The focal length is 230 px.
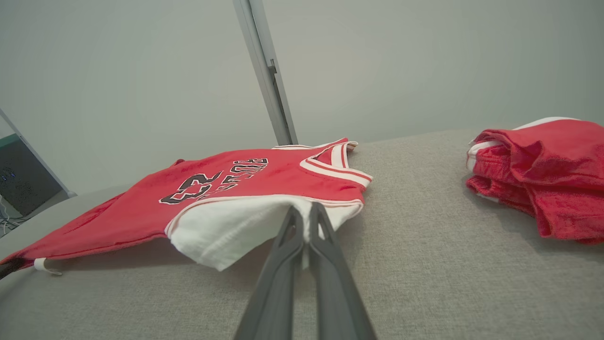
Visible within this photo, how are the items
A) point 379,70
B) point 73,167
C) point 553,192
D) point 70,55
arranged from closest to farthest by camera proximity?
point 553,192 < point 379,70 < point 70,55 < point 73,167

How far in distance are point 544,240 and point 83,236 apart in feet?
1.45

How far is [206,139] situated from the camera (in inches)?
30.76

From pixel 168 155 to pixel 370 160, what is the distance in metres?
0.77

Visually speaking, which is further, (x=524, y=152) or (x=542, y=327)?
(x=524, y=152)

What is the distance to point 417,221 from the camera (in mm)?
209

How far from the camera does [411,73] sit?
58.2 cm

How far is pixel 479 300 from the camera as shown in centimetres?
14.4

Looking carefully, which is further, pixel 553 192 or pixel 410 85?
pixel 410 85

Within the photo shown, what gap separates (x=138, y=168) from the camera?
88.1 centimetres

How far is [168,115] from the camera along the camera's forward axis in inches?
29.50

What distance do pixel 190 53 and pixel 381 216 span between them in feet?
2.27

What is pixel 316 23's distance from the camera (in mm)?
553

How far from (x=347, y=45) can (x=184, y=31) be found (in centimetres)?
43.0

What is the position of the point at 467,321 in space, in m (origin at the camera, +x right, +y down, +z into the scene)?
(0.101, 0.081, 0.137)

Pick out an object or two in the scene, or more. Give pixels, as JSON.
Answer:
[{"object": "garment", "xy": [235, 188]}]

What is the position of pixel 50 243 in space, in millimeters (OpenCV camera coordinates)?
(-301, 67, 267)

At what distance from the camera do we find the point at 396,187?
0.847 ft
